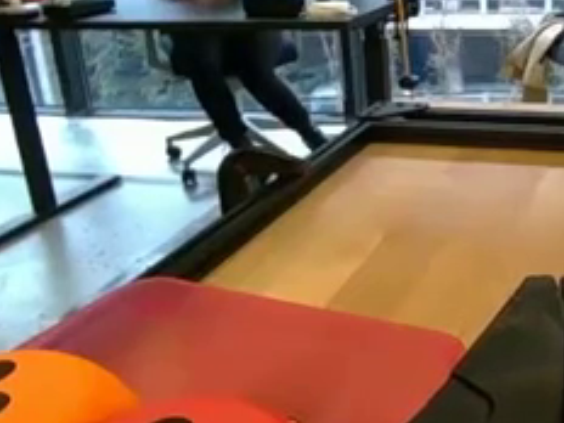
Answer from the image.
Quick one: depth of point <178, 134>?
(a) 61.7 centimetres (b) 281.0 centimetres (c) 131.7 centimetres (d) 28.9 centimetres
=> (b)
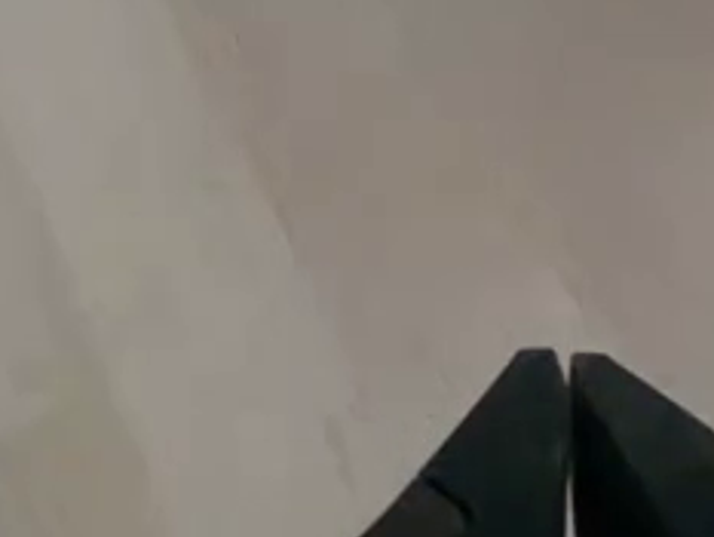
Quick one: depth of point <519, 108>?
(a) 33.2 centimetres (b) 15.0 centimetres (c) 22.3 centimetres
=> (c)
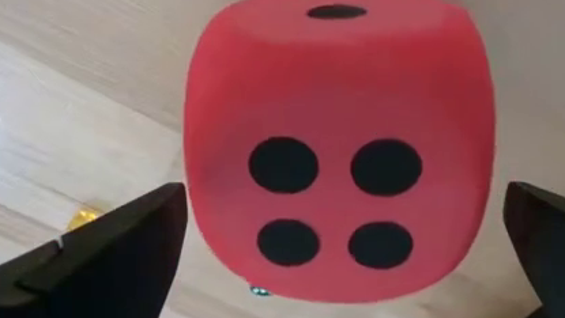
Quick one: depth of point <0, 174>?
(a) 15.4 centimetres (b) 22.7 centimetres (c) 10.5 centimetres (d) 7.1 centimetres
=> (b)
